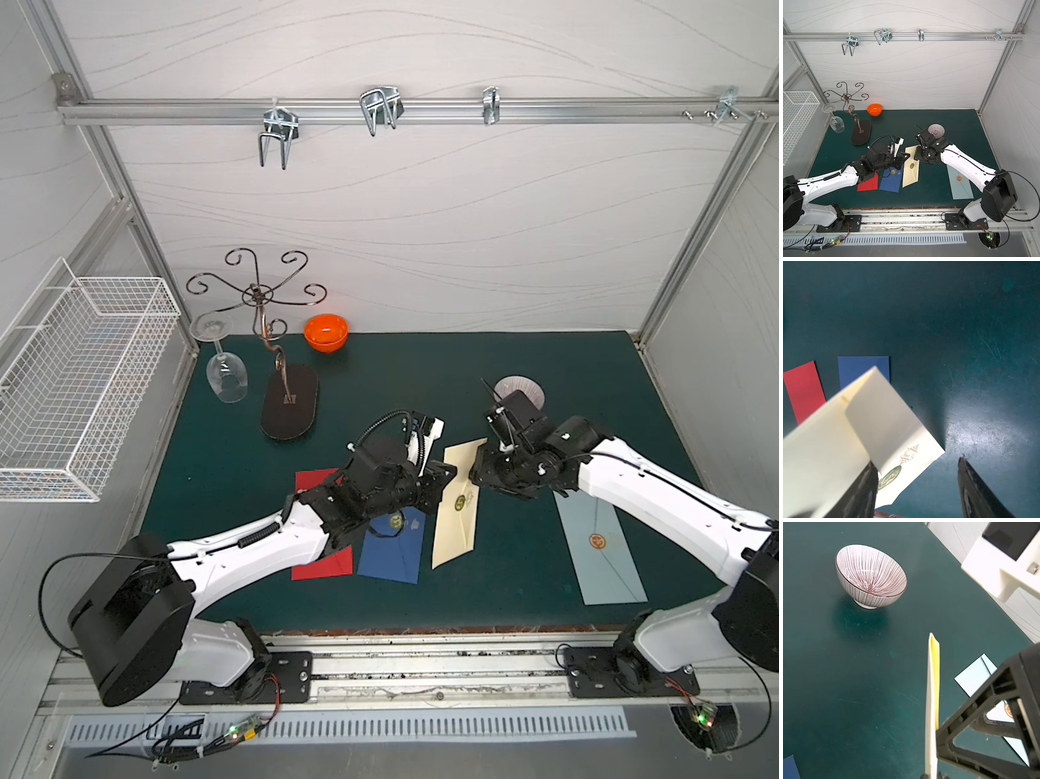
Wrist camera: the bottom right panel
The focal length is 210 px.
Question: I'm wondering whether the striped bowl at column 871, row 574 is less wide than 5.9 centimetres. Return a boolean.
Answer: false

